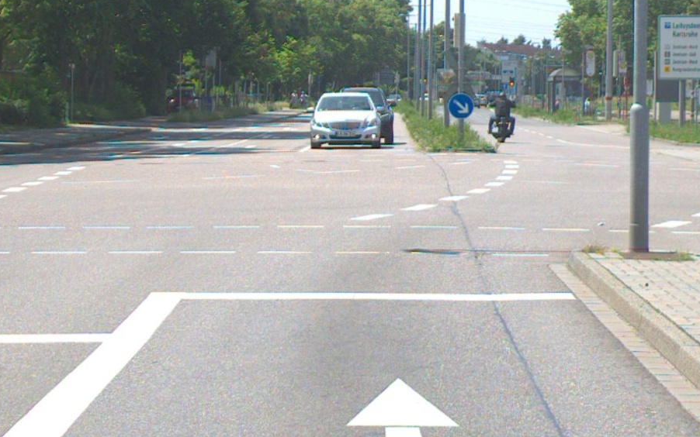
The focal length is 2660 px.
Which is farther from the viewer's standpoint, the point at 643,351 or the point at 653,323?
the point at 653,323

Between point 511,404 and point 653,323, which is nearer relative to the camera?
point 511,404

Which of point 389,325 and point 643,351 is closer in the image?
point 643,351

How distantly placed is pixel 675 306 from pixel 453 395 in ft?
13.5

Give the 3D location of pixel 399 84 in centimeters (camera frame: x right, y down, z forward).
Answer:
(128, -346, 6882)

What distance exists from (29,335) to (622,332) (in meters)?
3.62

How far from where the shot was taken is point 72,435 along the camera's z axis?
1164 cm

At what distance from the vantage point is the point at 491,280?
20.9 metres

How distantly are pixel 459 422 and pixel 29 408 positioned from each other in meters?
2.07

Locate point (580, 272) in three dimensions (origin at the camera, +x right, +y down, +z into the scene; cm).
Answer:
(187, 43, 2154)

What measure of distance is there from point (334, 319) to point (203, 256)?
6019mm

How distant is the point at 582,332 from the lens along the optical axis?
16.5 m

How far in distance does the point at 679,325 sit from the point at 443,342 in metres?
1.41

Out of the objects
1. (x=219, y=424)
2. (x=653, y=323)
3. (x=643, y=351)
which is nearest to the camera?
(x=219, y=424)

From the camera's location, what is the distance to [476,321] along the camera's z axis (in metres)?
17.3

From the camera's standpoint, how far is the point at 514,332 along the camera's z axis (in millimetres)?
16514

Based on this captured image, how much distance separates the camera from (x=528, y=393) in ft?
43.4

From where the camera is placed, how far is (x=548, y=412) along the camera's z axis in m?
12.4

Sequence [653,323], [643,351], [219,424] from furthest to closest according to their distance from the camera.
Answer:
[653,323]
[643,351]
[219,424]

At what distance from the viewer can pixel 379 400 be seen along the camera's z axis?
12.9m

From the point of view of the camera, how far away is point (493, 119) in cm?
6545

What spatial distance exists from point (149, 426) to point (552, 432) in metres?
1.80

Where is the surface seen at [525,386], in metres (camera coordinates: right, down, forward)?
(0.90, 0.86, 13.65)
